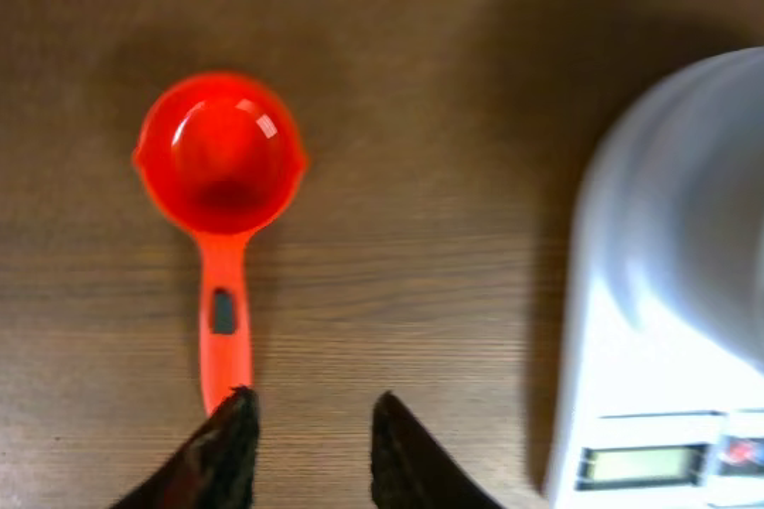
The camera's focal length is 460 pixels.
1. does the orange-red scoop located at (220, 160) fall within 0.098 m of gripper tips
no
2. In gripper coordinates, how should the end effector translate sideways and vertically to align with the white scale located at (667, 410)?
The gripper should go 16.0 cm to the right and 8.5 cm down.
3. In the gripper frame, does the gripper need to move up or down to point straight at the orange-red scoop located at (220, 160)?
Go up.
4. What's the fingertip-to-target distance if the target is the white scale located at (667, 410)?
Something like 20.1 cm.
